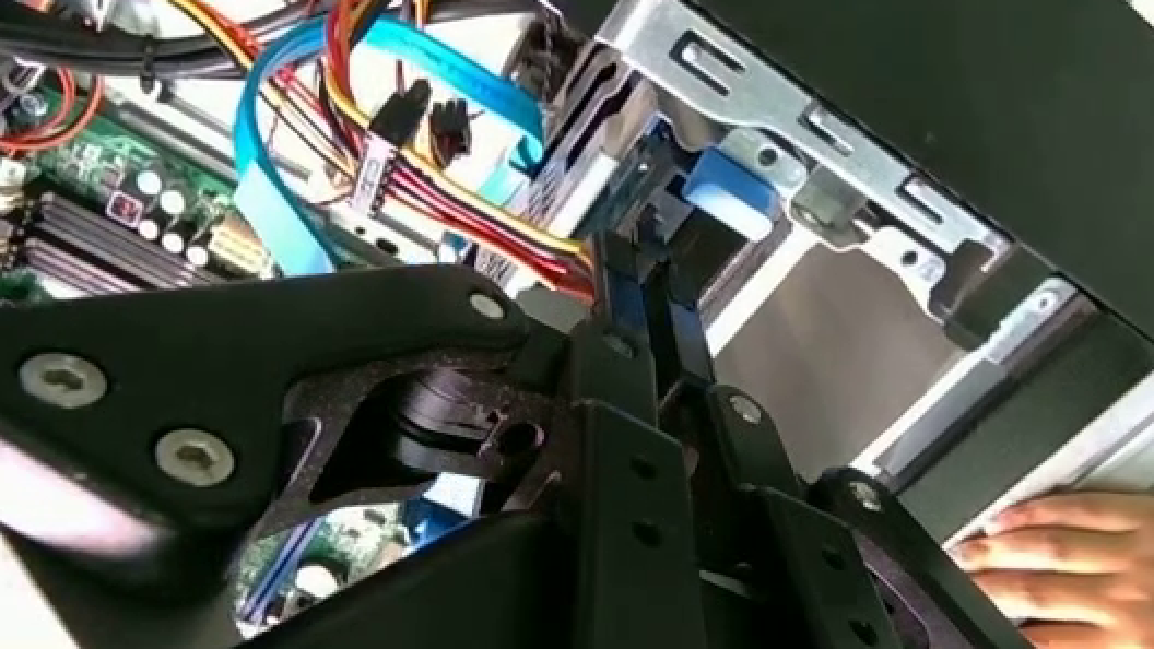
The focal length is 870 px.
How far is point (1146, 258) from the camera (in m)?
0.150
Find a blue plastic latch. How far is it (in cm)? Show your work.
Location: (724, 191)
Edge pixels: (694, 171), (774, 220)
Size in the image = √((774 − 694)² + (220 − 171)²) = 94 px
Real size ≈ 1.7 cm
Depth = focal length × real size ÷ size in the image = 870 × 1.7 ÷ 94 = 15.7 cm
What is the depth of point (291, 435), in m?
0.091
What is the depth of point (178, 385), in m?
0.075
